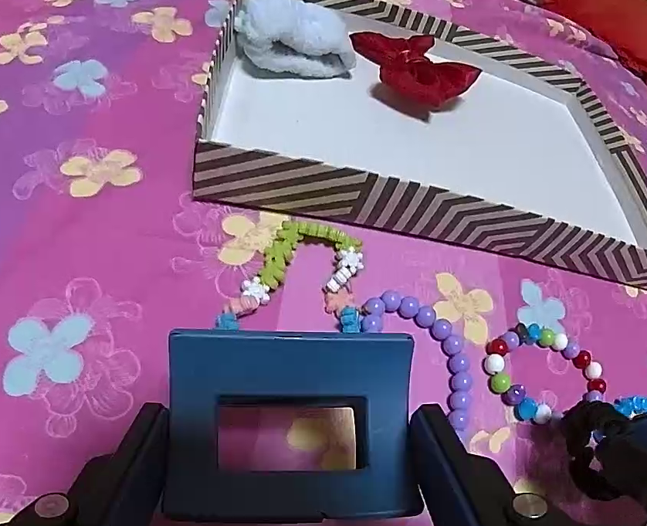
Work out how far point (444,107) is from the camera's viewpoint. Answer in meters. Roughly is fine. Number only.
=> 0.34
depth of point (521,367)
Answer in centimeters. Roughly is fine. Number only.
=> 22
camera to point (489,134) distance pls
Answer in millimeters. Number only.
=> 337
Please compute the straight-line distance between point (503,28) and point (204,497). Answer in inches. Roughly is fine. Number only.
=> 22
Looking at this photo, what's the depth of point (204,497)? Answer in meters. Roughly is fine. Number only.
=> 0.10
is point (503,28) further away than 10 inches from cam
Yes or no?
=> yes
